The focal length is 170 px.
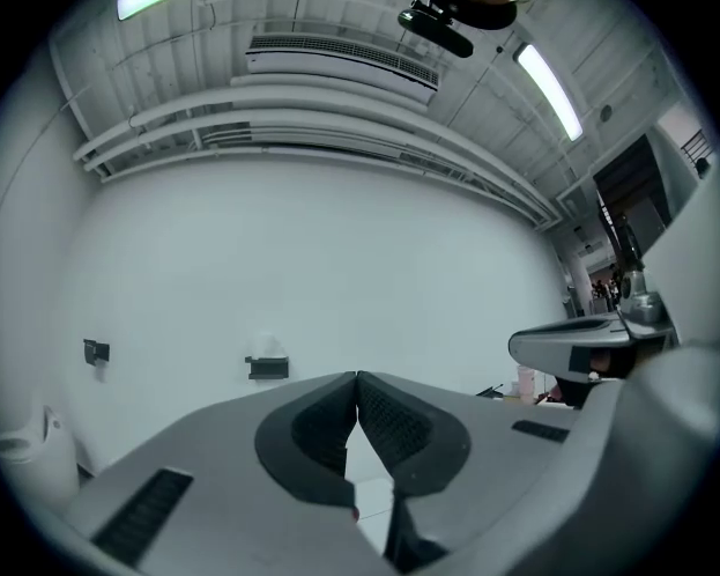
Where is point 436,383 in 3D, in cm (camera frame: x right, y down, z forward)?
(43.5, 54.0, 87.2)

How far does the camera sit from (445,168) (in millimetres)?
1481

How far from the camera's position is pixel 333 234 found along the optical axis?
1.003 m

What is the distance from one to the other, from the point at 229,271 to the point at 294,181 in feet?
2.506

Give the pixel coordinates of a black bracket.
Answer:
[267,367]

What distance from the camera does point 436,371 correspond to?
89.5 centimetres

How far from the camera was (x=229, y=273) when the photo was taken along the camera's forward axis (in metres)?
0.762

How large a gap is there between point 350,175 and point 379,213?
0.426 metres

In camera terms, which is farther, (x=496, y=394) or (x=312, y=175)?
(x=312, y=175)

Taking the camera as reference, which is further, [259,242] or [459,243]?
[459,243]

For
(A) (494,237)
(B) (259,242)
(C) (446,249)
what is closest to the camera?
(B) (259,242)

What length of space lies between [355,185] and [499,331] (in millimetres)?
1585

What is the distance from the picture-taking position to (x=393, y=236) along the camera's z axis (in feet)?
3.691

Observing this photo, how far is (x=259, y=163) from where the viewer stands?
1.049 m

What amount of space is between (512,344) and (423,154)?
5.749ft

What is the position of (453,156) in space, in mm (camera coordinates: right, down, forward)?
(825, -1149, 1211)

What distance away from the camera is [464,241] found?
1344 mm

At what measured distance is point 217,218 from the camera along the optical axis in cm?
83.2
